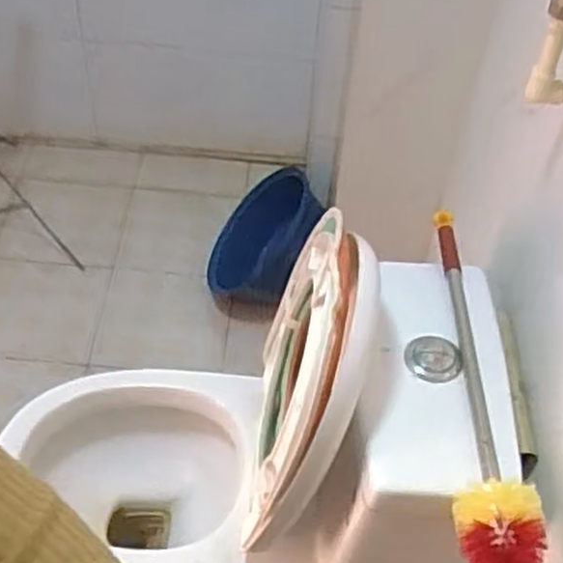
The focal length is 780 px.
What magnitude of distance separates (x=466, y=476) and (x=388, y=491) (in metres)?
0.087

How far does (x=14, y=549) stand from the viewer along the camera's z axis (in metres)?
0.375

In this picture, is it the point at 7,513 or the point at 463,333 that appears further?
the point at 463,333

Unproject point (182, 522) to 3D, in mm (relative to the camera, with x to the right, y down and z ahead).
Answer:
(-179, 440, 1372)

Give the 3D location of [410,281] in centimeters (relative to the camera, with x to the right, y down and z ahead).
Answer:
(18.0, 0.3, 107.7)

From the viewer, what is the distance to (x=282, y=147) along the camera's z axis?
8.040ft

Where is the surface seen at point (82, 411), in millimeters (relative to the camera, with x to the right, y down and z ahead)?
(-328, 218, 1271)

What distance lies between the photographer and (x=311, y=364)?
2.721 feet

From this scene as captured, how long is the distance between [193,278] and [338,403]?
1.246 meters

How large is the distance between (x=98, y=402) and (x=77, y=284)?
32.41 inches

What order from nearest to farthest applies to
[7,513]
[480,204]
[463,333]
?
[7,513] → [463,333] → [480,204]

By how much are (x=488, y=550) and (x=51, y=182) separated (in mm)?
1783

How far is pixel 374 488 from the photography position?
0.835 meters

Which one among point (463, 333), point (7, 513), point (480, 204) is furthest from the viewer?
point (480, 204)

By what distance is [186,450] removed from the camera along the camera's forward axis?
136.5cm

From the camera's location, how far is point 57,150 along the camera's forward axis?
2.377m

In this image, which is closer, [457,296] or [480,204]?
[457,296]

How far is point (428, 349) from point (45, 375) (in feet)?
3.566

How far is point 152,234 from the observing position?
82.87 inches

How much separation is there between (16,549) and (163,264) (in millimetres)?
1689

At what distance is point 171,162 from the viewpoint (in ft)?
7.782

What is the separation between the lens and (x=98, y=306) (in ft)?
6.679
